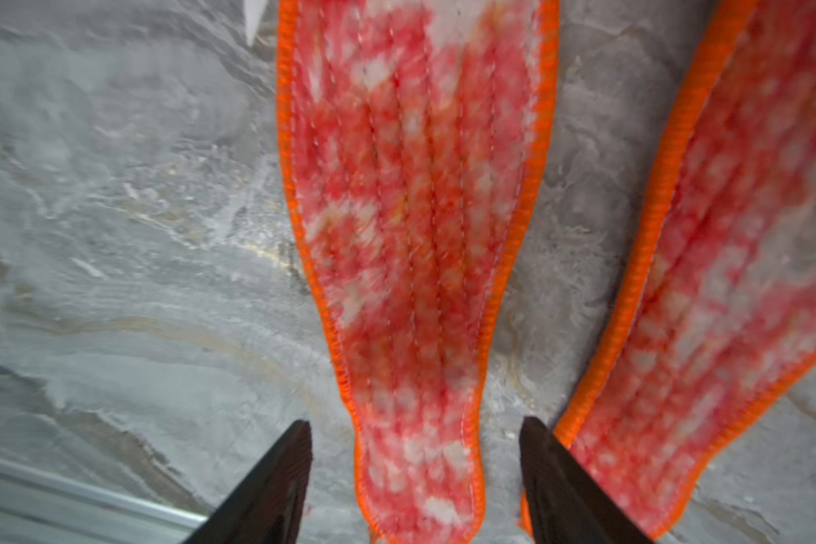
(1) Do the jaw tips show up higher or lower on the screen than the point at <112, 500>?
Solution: Higher.
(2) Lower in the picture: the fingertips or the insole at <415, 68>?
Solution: The fingertips.
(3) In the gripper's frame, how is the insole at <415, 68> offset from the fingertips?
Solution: 0.2 centimetres left; 9.3 centimetres up; 3.4 centimetres forward.
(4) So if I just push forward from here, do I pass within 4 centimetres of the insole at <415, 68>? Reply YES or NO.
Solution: NO.
